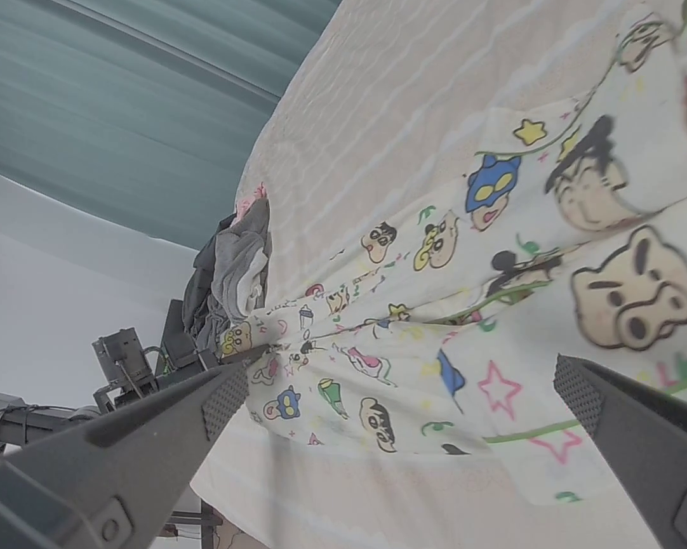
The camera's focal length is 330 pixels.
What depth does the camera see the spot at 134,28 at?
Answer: 1.162 meters
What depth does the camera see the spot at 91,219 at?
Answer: 2.259 meters
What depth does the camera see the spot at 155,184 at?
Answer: 2.041 meters
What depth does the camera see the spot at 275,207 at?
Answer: 0.758 meters
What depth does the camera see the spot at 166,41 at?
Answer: 1.243 meters
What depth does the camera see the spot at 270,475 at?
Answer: 0.427 meters
